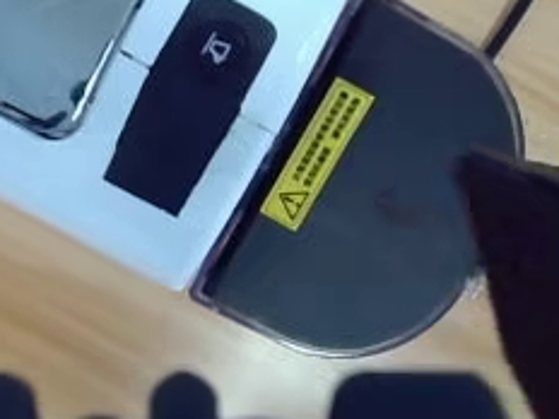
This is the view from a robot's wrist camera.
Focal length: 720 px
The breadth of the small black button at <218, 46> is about 2 cm.
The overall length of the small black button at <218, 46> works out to 5 cm.
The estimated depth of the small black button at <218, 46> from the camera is 15 cm.
